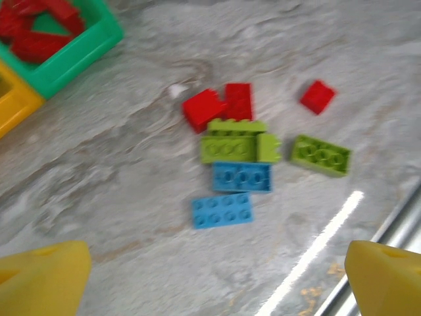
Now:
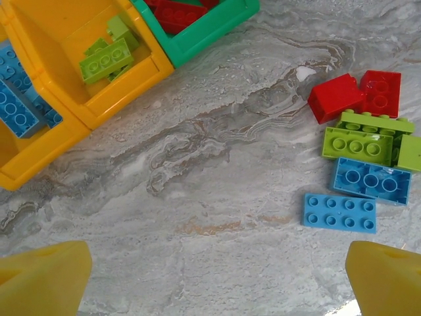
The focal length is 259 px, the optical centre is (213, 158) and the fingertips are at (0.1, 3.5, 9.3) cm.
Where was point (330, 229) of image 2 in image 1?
[218, 227]
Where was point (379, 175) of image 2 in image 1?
[249, 170]
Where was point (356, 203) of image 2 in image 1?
[234, 199]
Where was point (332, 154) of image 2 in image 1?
[209, 159]
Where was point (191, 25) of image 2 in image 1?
[55, 54]
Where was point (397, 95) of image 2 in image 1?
[250, 102]
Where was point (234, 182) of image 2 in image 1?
[127, 202]
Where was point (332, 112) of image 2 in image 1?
[202, 123]
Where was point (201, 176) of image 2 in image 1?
[93, 204]
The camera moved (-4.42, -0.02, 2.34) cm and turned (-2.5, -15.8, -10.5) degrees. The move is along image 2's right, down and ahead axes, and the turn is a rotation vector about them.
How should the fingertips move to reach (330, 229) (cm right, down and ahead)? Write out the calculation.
In image 1: (218, 227)
Lens distortion: small
Corrected for the turn = (218, 227) rotated by (2.5, 15.8, 10.5) degrees = (279, 224)
Shift in x = 279 - 330 = -51 px
Pixels from centre = 279 - 213 = 66 px
Depth = (focal length · move right - pixels from centre · move ahead) / shift = (259 · (-4.42) - 66 · 2.34) / (-51) = (-1144.78 - 154.44) / (-51) = -1299.22 / (-51) = 25.5 cm
Right of the camera = (x - centre x) · depth / focal length = (330 - 213) · 25.5 / 259 = 11.5 cm
Down from the camera = (y - centre y) · depth / focal length = (229 - 158) · 25.5 / 259 = 7.0 cm
From the fingertips = (right, down, depth) - fingertips = (11.5, 7.0, 25.5) - (0.1, 3.5, 9.3) = (11.4, 3.5, 16.2) cm
Is that point where the fingertips would close? no
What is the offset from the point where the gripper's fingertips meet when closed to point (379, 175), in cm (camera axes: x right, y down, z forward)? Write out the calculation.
In image 1: (249, 170)
Lens distortion: small
Corrected for the turn = (249, 170) rotated by (2.5, 15.8, 10.5) degrees = (324, 173)
Shift in x = 324 - 379 = -55 px
Pixels from centre = 324 - 213 = 111 px
Depth = (focal length · move right - pixels from centre · move ahead) / shift = (259 · (-4.42) - 111 · 2.34) / (-55) = (-1144.78 - 259.74) / (-55) = -1404.52 / (-55) = 25.5 cm
Right of the camera ≈ 16.6 cm
Down from the camera ≈ 1.7 cm
From the fingertips = (right, down, depth) - fingertips = (16.6, 1.7, 25.5) - (0.1, 3.5, 9.3) = (16.5, -1.8, 16.2) cm
Is that point where the fingertips would close? no
